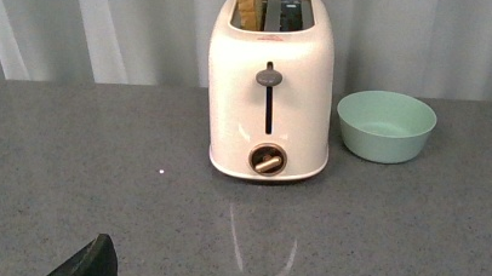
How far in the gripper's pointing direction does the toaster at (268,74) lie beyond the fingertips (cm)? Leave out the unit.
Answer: 34.5
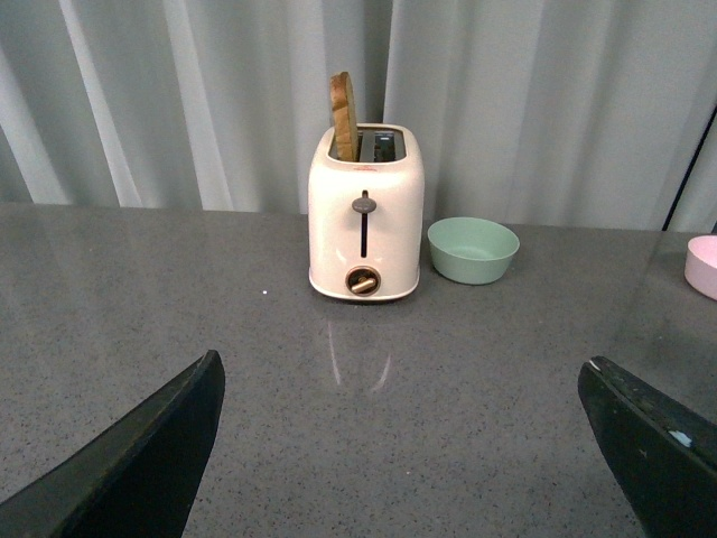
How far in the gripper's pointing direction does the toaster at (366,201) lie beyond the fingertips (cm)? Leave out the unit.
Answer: 34.4
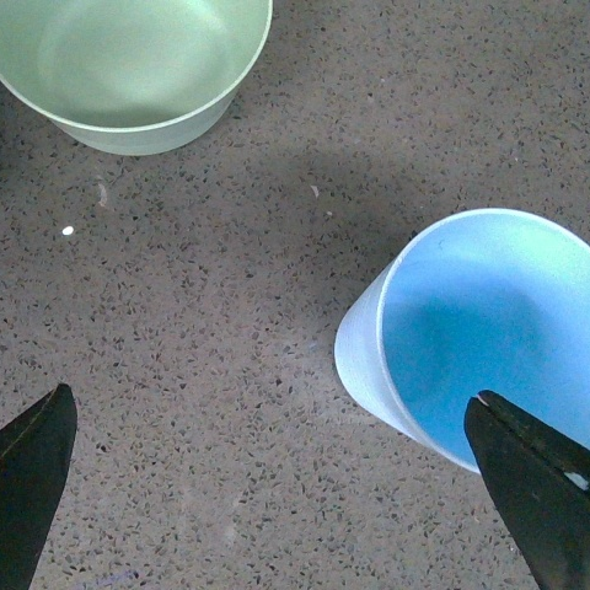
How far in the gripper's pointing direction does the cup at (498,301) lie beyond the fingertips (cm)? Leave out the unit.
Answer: 7.8
